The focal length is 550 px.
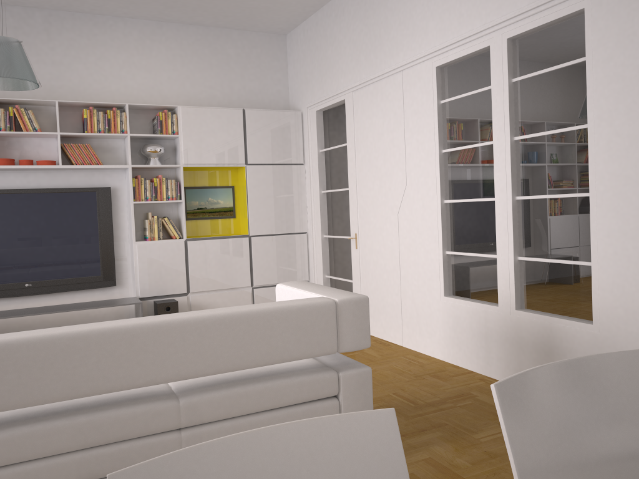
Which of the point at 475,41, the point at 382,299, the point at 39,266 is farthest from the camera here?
the point at 39,266

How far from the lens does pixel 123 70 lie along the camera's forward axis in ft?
20.2

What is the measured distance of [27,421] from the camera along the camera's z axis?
2.10 metres

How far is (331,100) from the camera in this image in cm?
599

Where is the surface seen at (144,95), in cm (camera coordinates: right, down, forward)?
(-198, -150, 625)

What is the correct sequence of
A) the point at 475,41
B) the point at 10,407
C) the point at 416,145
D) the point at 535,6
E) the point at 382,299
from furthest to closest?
the point at 382,299
the point at 416,145
the point at 475,41
the point at 535,6
the point at 10,407

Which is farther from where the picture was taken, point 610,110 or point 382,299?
point 382,299

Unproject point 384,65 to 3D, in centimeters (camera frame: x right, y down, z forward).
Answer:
(60, -149, 505)

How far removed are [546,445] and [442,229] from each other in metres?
3.43

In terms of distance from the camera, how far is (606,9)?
10.1 ft

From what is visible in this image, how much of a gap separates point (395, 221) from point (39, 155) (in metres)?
3.71

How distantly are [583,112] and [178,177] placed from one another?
429 cm

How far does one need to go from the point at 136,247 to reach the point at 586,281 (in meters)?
4.37

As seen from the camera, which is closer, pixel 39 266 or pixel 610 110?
pixel 610 110

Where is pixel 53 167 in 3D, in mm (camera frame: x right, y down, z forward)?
(-2651, -604, 5523)

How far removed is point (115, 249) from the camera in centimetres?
605

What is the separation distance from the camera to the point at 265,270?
21.3 ft

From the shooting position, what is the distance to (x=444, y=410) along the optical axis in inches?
135

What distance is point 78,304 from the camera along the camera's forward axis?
217 inches

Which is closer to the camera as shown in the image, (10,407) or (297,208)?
(10,407)

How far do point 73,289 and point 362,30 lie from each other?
3968 millimetres

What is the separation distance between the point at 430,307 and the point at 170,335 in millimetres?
2834

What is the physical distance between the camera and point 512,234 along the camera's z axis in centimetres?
378
